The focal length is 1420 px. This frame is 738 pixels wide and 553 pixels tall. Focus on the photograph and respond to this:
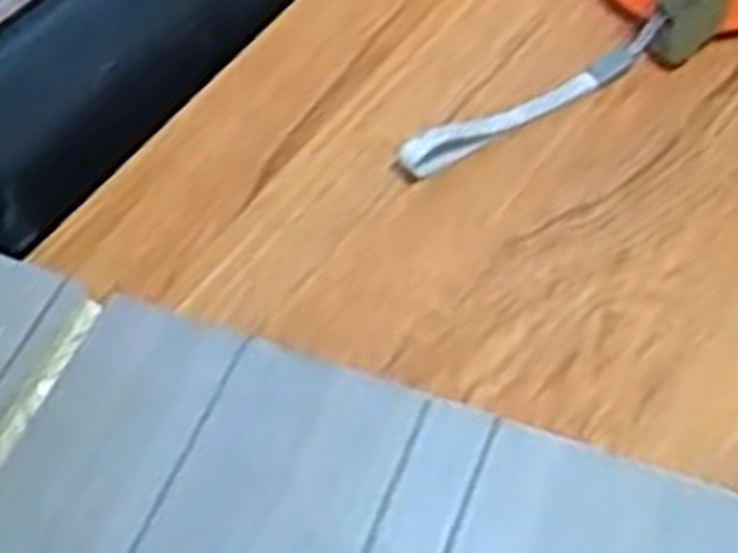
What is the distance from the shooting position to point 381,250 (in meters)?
0.513

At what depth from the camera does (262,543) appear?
41.1 cm

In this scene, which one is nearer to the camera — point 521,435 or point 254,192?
point 521,435

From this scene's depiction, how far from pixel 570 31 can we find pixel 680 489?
0.233 m

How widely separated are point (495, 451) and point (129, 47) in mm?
239

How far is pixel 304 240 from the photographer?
1.682 ft

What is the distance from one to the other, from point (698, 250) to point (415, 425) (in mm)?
144

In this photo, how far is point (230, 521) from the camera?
1.362ft

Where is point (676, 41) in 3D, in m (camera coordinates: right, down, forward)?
(0.121, -0.093, 0.574)

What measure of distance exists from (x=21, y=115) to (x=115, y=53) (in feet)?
0.183

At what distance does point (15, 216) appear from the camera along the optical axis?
1.712ft

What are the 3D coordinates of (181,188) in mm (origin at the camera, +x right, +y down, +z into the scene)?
(-70, -33, 526)

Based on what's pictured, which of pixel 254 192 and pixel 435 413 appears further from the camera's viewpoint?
pixel 254 192

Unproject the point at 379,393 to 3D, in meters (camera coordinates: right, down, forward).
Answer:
(0.003, 0.036, 0.450)

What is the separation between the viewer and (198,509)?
16.41 inches

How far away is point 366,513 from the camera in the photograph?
0.420 metres

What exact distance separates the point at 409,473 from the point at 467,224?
4.88 inches

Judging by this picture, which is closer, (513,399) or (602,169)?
(513,399)

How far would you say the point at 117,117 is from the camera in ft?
1.831

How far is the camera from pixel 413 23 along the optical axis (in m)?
0.595

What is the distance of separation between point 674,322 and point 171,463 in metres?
0.186
